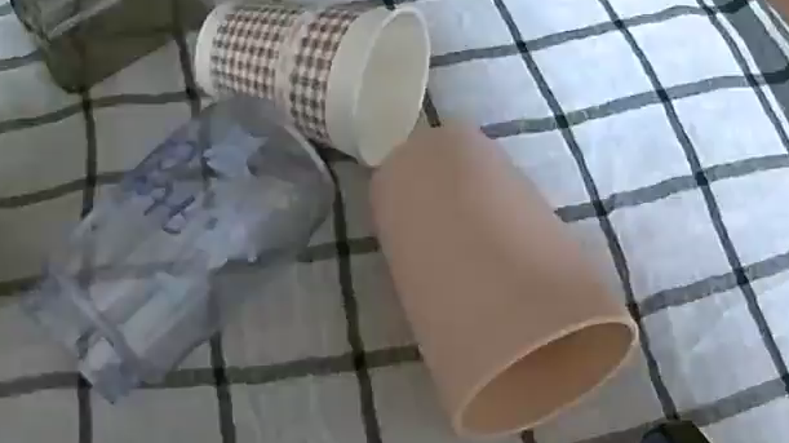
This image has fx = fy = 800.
**Question:** If a caption for this image read 'the pink cup near [515, 317] is on the left, the checked paper cup near [342, 72] is on the right', would the caption contain an error?
**Answer:** yes

**Question:** To keep the pink cup near [515, 317] from colliding with the checked paper cup near [342, 72], which sideways direction in the image should it not be moved, right or left?
**Answer:** left

